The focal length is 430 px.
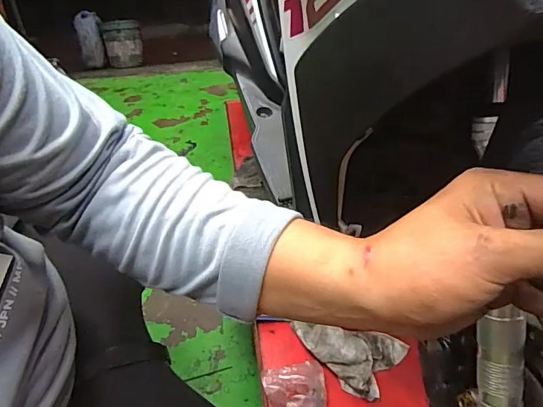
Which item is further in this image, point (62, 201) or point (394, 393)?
point (394, 393)

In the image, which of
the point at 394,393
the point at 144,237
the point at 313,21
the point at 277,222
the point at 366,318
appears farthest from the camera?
the point at 394,393

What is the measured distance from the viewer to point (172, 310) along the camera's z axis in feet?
3.23

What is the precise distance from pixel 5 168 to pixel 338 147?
0.32 metres

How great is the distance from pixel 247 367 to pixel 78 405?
484 millimetres

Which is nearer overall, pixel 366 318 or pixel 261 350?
pixel 366 318

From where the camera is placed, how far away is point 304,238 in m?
0.26

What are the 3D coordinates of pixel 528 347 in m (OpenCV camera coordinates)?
(0.212, 0.119, 0.358)

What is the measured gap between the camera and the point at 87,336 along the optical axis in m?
0.48

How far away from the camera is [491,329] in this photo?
347 mm

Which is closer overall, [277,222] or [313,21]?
[277,222]

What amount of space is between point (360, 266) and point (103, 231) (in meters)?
0.19

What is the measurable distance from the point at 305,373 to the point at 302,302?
1.458 feet

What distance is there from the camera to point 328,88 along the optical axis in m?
0.45

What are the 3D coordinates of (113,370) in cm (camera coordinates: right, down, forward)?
(-16.7, 17.7, 44.3)

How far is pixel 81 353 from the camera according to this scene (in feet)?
1.51

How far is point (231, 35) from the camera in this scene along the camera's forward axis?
92.0cm

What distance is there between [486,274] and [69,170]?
26.0 cm

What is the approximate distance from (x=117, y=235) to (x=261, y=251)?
0.378 ft

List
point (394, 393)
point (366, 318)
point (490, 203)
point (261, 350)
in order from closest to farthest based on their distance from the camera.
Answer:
point (490, 203), point (366, 318), point (394, 393), point (261, 350)

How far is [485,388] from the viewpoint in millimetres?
359

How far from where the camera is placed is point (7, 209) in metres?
0.31

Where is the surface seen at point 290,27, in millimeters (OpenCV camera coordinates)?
(19, -182, 458)
